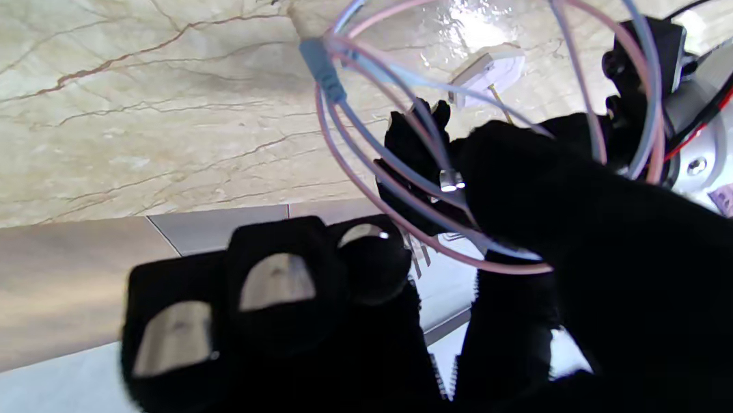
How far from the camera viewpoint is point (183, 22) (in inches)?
9.55

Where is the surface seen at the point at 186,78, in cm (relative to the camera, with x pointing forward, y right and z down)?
(28.5, -13.4, -9.5)

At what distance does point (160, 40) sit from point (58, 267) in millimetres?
305

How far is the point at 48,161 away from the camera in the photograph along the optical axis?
31.0 cm

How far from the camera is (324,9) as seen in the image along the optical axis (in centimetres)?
27.5

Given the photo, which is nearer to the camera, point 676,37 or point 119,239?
point 676,37

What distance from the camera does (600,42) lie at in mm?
487

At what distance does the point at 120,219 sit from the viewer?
46.0 cm

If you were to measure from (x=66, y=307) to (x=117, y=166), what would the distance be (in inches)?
6.86

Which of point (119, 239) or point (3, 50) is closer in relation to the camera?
point (3, 50)

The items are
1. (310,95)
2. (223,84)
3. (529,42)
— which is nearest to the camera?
(223,84)

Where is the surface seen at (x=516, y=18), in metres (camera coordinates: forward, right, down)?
(0.369, 0.151, -0.189)

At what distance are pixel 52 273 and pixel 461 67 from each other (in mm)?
491

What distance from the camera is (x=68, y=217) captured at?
394 millimetres

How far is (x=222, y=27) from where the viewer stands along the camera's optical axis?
256 millimetres

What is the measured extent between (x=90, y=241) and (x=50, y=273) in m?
0.048

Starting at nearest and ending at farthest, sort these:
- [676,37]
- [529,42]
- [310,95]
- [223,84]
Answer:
[676,37]
[223,84]
[310,95]
[529,42]

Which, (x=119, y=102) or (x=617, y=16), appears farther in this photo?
(x=617, y=16)

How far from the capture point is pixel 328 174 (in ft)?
1.779

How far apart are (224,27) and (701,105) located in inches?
11.89

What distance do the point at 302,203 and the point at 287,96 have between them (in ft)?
0.905

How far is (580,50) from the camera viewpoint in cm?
48.5

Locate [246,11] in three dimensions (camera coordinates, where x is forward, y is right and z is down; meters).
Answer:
(0.251, -0.080, -0.130)
